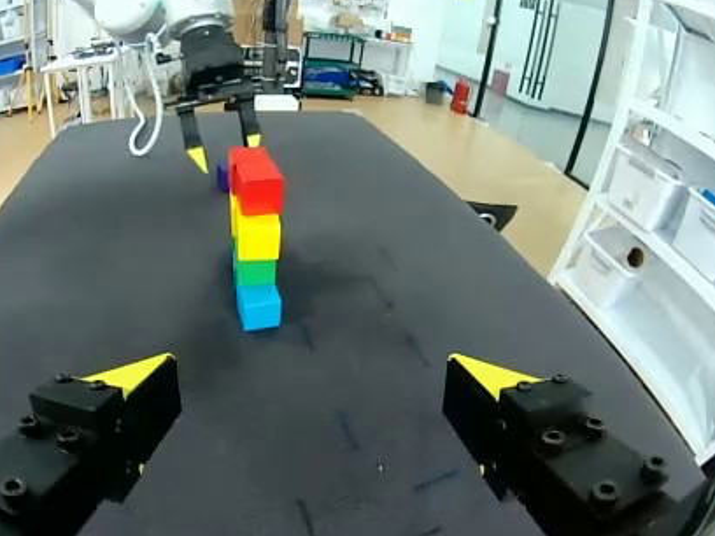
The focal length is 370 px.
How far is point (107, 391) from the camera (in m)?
0.07
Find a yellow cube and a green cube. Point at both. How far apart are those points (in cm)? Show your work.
Yellow cube: pixel (256, 233), depth ≈ 25.8 cm
Green cube: pixel (253, 274), depth ≈ 28.0 cm
Gap across the image ≈ 3.2 cm
Depth gap = 28.0 - 25.8 = 2.2 cm
Distance = √(gap across the image² + depth gap²) = √(3.2² + 2.2²) = 3.9 cm
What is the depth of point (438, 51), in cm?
486.4
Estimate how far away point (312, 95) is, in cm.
419.9
